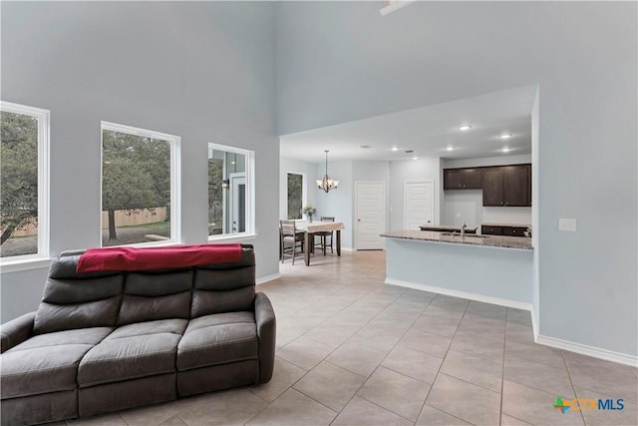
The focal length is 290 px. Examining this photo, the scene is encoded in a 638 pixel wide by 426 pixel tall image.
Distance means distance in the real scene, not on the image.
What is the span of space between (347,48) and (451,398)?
442 centimetres

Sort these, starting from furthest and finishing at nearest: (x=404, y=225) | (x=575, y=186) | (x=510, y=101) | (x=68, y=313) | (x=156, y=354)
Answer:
(x=404, y=225)
(x=510, y=101)
(x=575, y=186)
(x=68, y=313)
(x=156, y=354)

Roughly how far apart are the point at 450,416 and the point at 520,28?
361 cm

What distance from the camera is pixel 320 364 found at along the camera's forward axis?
8.04 feet

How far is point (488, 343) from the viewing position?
283 cm

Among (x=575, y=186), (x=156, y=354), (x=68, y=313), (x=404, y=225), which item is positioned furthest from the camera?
(x=404, y=225)

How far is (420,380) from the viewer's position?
7.30 ft

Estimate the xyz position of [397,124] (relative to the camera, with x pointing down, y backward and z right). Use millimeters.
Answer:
(-1375, -4484, 1213)

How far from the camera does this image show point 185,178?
4.00m

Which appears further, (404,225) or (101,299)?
(404,225)

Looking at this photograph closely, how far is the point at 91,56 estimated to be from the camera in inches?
122

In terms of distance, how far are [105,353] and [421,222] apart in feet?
24.5

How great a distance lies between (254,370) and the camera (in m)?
2.10

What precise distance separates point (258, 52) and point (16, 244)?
13.8 ft

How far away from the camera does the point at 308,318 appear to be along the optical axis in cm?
345

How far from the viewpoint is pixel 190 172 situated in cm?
405

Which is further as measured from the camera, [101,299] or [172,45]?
[172,45]

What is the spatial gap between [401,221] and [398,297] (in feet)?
14.5

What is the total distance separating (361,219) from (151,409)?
7.03 metres

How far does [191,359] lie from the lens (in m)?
1.95

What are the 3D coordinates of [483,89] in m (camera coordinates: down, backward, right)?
(-1.39, -3.25, 1.85)

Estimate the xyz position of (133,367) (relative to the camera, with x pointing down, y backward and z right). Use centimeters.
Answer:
(98, -184, -118)
